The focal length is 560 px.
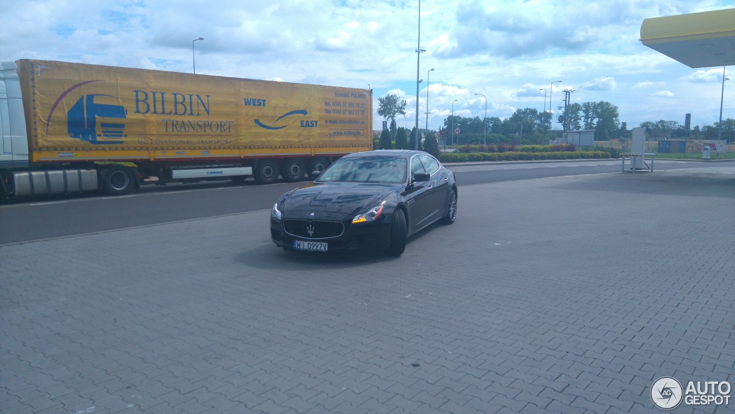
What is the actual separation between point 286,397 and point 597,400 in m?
2.12

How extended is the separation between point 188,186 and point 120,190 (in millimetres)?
3730

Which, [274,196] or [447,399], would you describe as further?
[274,196]

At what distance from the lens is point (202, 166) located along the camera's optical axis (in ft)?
63.9

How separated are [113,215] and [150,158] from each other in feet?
18.9

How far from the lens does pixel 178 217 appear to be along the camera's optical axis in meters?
12.4

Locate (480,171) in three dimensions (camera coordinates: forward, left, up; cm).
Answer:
(2977, -604, 188)

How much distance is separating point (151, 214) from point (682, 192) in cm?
1620

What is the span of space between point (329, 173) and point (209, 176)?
11098 millimetres

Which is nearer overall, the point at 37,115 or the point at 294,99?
the point at 37,115

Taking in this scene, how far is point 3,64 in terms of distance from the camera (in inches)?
583

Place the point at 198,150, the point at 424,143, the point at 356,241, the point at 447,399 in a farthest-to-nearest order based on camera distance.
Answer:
the point at 424,143, the point at 198,150, the point at 356,241, the point at 447,399

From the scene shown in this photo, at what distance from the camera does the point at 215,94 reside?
64.2 feet

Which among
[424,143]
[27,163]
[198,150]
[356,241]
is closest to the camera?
[356,241]

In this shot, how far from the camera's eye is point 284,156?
72.3 feet

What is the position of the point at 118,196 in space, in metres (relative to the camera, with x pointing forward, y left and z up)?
(17.00, 7.59, 0.32)

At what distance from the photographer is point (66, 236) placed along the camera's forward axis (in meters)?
9.91

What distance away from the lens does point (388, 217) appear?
7.91m

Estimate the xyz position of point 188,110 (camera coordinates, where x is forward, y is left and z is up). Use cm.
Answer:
(1881, 602, 324)

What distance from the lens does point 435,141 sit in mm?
43750

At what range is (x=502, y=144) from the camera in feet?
176

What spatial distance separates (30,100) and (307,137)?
1006 centimetres

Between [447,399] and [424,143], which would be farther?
[424,143]
